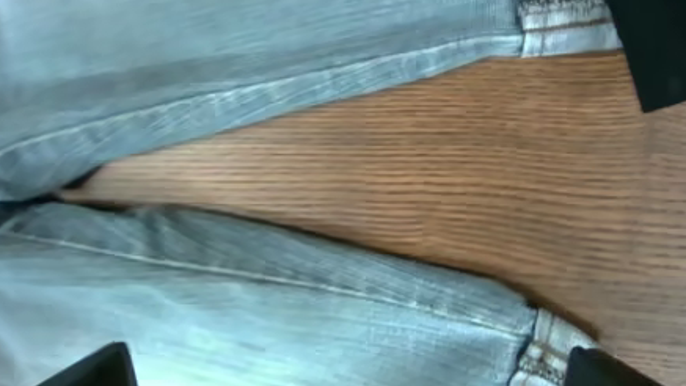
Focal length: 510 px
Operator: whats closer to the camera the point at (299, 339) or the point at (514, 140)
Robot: point at (514, 140)
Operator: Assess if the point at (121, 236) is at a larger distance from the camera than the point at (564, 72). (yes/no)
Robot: Yes.
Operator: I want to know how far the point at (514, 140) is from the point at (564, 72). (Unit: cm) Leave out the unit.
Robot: 2.8
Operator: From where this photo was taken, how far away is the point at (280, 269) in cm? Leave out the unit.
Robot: 21.3
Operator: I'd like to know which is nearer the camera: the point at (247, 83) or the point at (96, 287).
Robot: point at (247, 83)
